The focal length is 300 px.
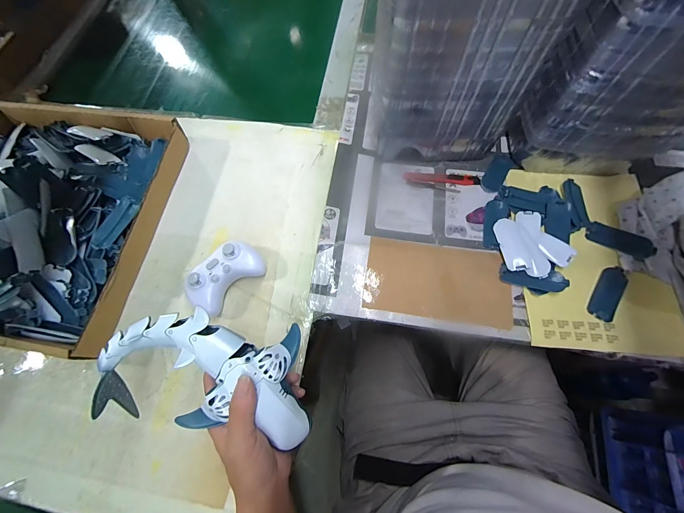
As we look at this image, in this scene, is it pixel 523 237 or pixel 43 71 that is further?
pixel 43 71

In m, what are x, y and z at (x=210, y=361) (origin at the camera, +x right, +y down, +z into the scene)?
(-0.136, 0.109, 0.313)

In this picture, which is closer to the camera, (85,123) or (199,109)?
(85,123)

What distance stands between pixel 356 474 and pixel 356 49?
80.8 cm

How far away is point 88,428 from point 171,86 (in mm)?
627

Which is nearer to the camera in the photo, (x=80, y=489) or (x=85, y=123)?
(x=80, y=489)

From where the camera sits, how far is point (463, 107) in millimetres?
412

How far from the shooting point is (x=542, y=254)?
0.442 m

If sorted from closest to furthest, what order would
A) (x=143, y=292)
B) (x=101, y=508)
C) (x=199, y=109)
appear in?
1. (x=101, y=508)
2. (x=143, y=292)
3. (x=199, y=109)

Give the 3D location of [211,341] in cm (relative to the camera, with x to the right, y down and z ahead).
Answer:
(-13.6, 8.9, 31.5)

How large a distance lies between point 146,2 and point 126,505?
104.8cm

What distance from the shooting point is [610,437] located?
0.647m

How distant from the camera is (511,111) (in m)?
0.425

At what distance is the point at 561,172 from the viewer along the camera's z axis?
49.9 centimetres

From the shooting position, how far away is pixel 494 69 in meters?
0.362

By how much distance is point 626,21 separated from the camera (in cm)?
29.9

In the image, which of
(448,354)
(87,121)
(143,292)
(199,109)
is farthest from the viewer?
(448,354)

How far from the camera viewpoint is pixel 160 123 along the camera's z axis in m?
0.503

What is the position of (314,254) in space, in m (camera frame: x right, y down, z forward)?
(-0.041, -0.003, 0.458)

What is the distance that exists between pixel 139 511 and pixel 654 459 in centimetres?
83.5

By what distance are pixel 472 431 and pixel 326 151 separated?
21.18 inches

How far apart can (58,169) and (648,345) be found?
893mm

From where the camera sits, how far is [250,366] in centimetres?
31.2
